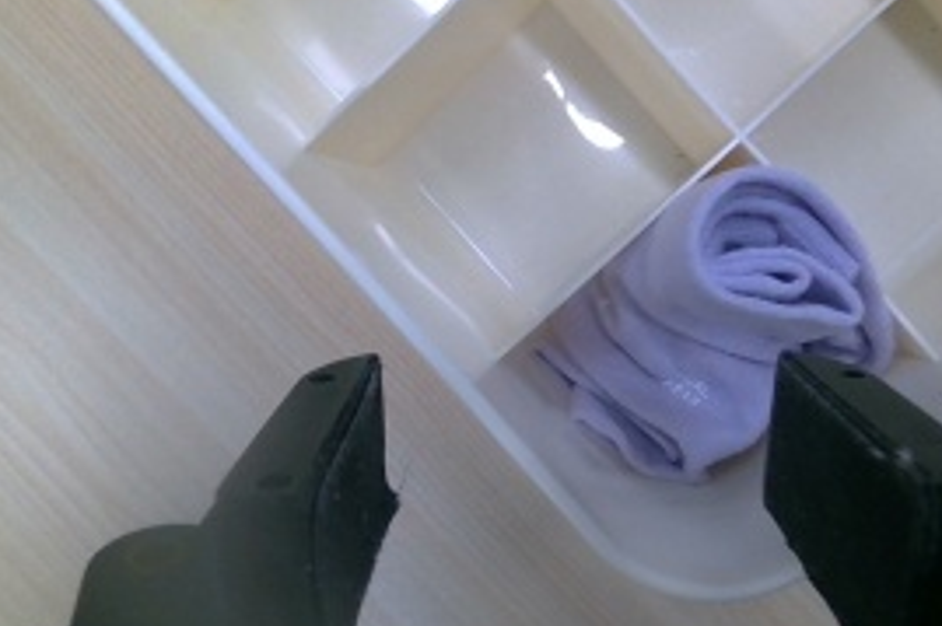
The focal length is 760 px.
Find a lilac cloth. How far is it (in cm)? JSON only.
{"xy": [740, 285], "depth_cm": 12.5}
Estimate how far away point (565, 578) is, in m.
0.21
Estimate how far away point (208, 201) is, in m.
0.20
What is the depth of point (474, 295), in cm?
19.3
